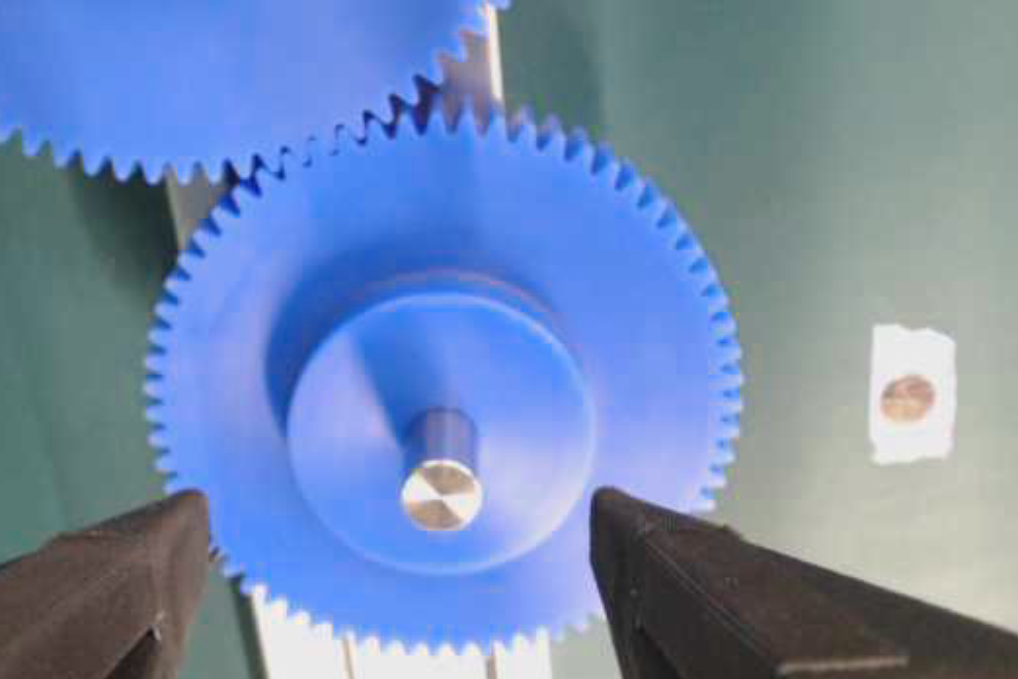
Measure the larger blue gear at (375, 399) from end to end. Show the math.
Physical size ≈ 9.8 cm
Endpoints: (161, 452), (730, 314)
Size in the image = sqrt((730 - 161)^2 + (452 - 314)^2) = 585 px
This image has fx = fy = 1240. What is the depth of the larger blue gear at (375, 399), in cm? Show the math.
Distance = focal length * physical size / size in the image = 1240 * 9.8 / 585 = 20.8 cm
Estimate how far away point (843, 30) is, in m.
0.231
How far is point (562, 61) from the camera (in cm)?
23.4
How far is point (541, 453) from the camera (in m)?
0.202
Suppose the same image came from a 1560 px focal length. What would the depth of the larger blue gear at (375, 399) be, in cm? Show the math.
Distance = focal length * physical size / size in the image = 1560 * 9.8 / 585 = 26.1 cm
